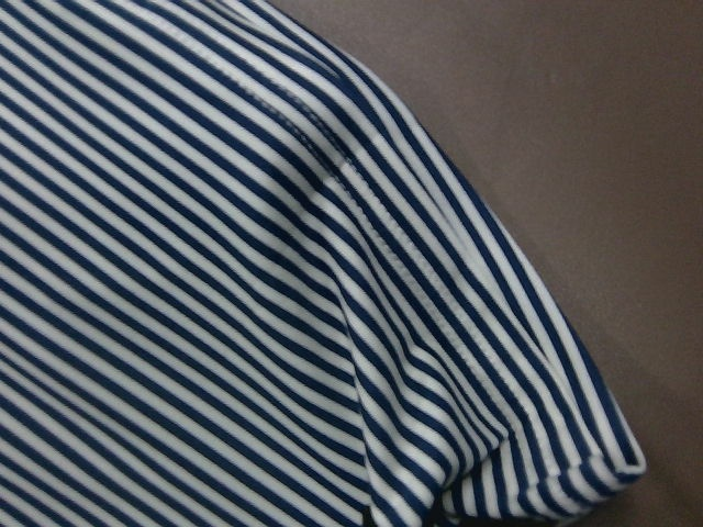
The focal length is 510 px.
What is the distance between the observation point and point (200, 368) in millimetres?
150

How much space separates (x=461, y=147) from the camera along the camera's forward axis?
0.157m

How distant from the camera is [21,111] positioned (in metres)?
0.148

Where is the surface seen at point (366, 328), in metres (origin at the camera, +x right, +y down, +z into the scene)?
(0.004, 0.019, 0.146)

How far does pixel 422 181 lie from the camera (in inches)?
5.91

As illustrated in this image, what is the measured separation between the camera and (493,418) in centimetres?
14.9

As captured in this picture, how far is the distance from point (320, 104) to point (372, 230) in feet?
0.126

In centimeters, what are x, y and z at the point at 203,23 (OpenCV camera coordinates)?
(-4.4, -7.0, 14.9)

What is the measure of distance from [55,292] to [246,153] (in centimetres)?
6.9

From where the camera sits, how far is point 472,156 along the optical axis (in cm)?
15.7

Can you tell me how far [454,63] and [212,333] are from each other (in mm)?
111

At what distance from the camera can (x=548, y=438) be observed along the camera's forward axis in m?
0.144

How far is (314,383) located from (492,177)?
83mm

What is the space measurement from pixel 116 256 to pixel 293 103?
0.222 ft

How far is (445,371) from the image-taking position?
14.9 cm

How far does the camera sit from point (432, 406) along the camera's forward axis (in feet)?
0.480

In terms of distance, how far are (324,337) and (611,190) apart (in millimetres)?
99

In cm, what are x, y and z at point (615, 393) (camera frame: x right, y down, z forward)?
(7.9, 4.0, 15.3)
